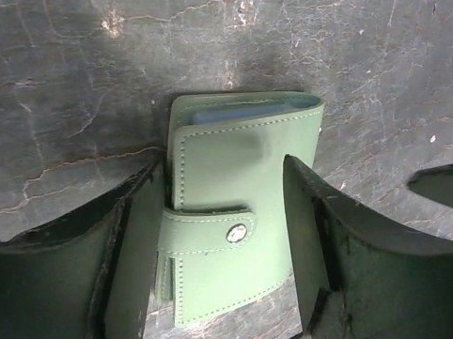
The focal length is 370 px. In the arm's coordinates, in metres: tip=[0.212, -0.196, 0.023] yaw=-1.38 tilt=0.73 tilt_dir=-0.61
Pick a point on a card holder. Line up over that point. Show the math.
Card holder: at (225, 255)
Where the gripper would land: (221, 168)
Offset right in the image ≈ 0.001 m
Offset up in the image ≈ -0.044 m
Image right, in the arm's axes = (cos(yaw), sin(yaw)) = (cos(-1.38), sin(-1.38)) = (0.190, -0.982)
Image up, in the arm's axes = (-sin(yaw), cos(yaw)) = (0.982, 0.190)
Move = offset right × image right + offset up × image up = 0.001 × (0.190, -0.982) + (-0.044) × (0.982, 0.190) = (-0.043, -0.009) m
New position = tip + move = (0.212, -0.196) + (-0.043, -0.009) = (0.169, -0.205) m
Distance to move = √((-0.043)² + (-0.009)²) = 0.044 m
Lined up to begin with (within 0.02 m)? 0.044 ≥ 0.02, so no
